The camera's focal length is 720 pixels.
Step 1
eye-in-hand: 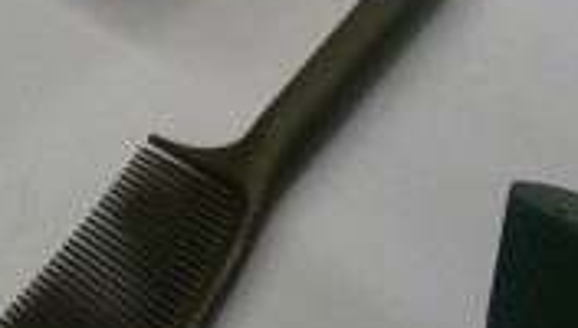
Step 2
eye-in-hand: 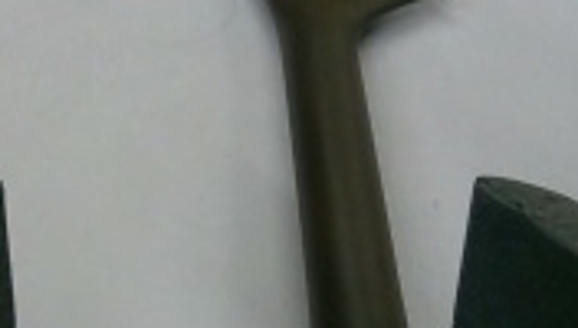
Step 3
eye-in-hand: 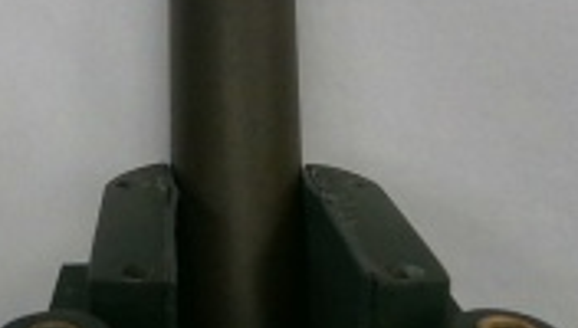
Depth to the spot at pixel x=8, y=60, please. approximately 12 cm
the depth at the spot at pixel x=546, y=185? approximately 11 cm
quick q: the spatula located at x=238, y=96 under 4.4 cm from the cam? no
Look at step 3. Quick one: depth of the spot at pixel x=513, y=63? approximately 12 cm
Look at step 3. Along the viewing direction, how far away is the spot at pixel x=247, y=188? approximately 9 cm
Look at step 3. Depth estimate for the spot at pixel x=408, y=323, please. approximately 7 cm
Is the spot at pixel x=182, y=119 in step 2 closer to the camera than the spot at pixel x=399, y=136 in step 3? no
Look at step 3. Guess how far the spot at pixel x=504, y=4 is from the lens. approximately 12 cm
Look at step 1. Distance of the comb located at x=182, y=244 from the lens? approximately 19 cm
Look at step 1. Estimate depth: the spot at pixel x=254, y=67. approximately 23 cm
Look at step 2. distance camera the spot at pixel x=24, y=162 approximately 19 cm
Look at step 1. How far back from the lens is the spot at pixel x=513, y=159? approximately 20 cm
